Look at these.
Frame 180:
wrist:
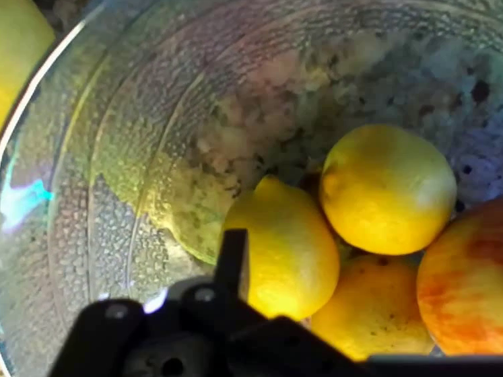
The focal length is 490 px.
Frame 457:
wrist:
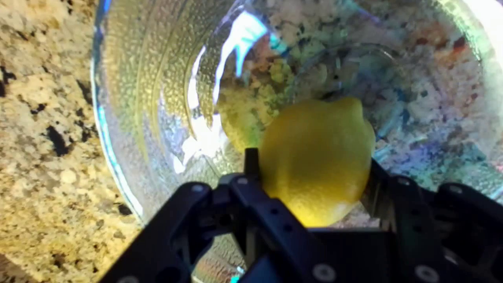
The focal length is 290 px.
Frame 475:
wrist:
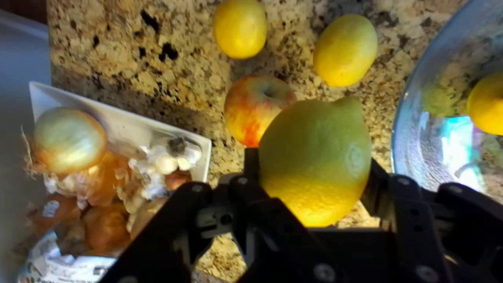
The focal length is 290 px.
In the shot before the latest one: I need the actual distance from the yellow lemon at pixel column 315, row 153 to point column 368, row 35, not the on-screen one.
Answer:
12.3 centimetres or so.
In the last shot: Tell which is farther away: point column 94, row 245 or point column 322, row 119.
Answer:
I'd go with point column 94, row 245.
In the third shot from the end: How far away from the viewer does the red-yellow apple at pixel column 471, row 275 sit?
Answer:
18.5 centimetres from the camera.
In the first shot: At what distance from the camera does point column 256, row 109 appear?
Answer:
Roughly 24.2 centimetres from the viewpoint.
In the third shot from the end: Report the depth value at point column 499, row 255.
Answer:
That's 18.0 centimetres.
